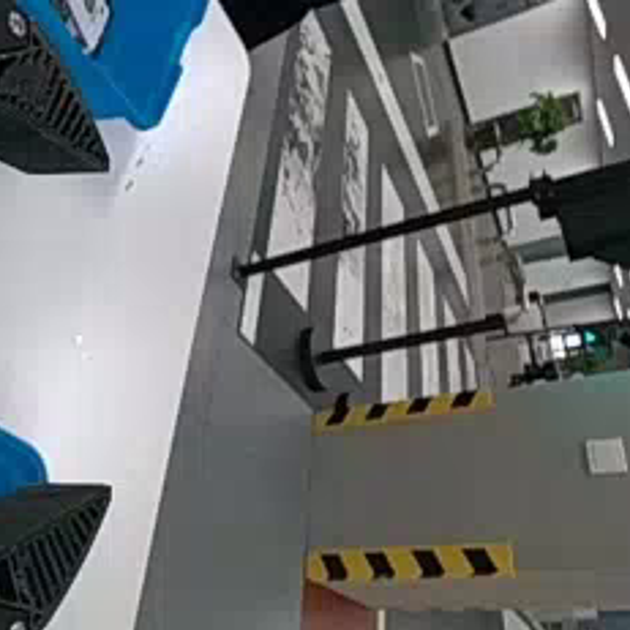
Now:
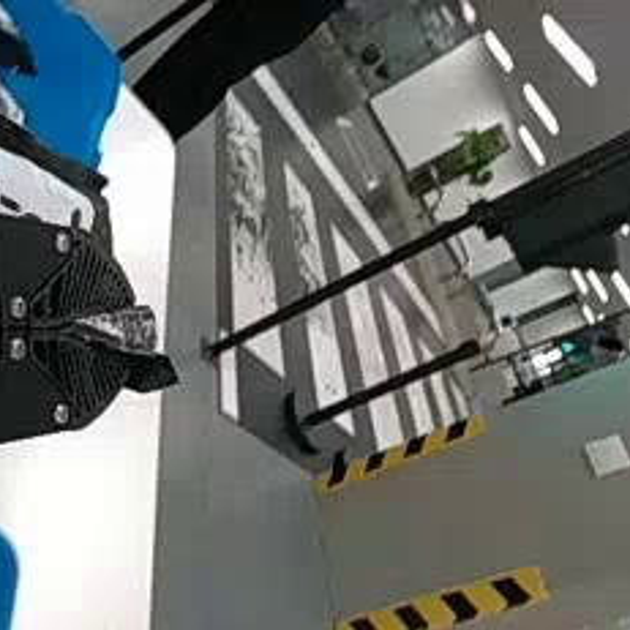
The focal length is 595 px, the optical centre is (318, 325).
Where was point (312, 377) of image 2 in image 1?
[332, 317]
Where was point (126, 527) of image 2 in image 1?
[143, 450]
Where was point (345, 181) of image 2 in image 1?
[405, 122]
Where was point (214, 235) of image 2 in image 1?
[265, 154]
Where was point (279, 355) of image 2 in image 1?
[305, 289]
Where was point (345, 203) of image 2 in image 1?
[400, 145]
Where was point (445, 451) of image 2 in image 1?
[447, 417]
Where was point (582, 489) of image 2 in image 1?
[572, 483]
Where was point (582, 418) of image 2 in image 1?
[589, 415]
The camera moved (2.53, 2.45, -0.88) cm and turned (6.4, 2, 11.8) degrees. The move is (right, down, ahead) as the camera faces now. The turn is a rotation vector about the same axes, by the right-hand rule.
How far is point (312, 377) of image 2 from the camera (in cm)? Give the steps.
Same point in image 1: (332, 317)
Lens distortion: small
With the camera's turn undone = (332, 317) rotated by (-6.4, -2, -11.8) degrees = (316, 383)
Parallax in y = 383 − 377 = 6 px, too small to triangulate
Depth ≈ 316.6 cm
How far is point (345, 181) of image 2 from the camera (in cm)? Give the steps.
Same point in image 1: (405, 122)
Lens distortion: small
With the camera's turn undone = (405, 122) rotated by (-6.4, -2, -11.8) degrees = (346, 183)
Parallax in y = 183 − 181 = 2 px, too small to triangulate
Depth ≈ 638.0 cm
